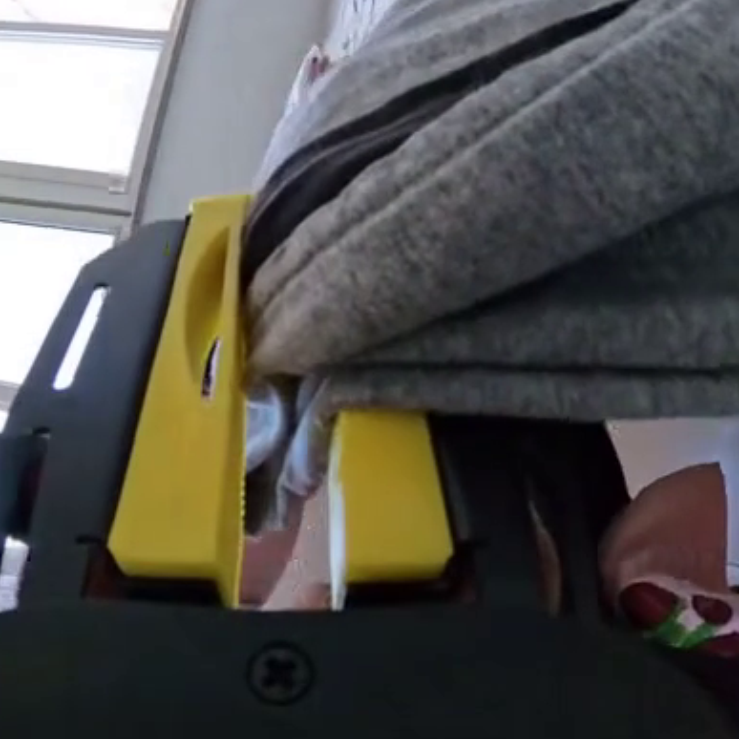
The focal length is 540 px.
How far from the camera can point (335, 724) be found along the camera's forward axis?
48mm

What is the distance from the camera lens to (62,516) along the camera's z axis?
0.06 meters

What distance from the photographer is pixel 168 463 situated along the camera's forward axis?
7.0 cm

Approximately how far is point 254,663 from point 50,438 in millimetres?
43

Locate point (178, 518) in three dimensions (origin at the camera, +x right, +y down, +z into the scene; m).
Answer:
(-0.024, 0.020, 0.065)

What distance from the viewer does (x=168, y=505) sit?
2.61 inches

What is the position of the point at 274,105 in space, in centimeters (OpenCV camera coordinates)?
(-31.0, -87.7, 162.9)

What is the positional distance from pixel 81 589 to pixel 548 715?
0.179 ft

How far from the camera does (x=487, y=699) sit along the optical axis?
0.166 ft

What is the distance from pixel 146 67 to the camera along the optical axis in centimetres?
174.6

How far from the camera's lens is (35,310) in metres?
1.60

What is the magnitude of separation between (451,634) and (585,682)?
0.053ft

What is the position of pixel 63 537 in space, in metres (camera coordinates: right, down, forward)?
(-0.038, 0.023, 0.060)

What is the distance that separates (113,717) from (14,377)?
6.256 feet

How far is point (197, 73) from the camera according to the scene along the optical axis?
160.2cm

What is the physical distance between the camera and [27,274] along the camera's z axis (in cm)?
160.4

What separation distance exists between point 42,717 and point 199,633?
19 millimetres

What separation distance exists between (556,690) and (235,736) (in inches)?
1.29
